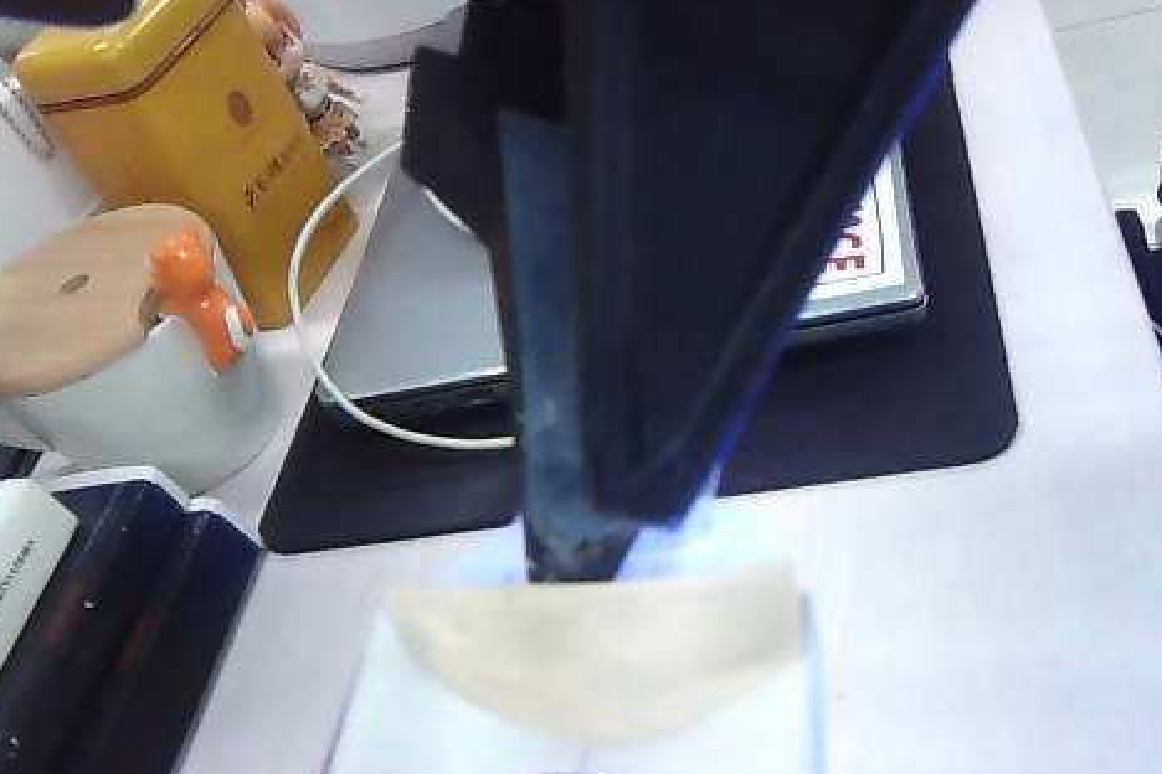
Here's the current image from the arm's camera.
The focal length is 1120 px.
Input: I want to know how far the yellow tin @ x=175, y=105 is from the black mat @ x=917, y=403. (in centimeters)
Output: Around 31.0 centimeters
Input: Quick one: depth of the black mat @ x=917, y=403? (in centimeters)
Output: Around 36.8 centimeters
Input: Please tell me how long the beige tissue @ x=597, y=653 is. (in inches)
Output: Around 1.5 inches
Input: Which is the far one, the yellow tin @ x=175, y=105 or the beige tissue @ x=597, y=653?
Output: The yellow tin
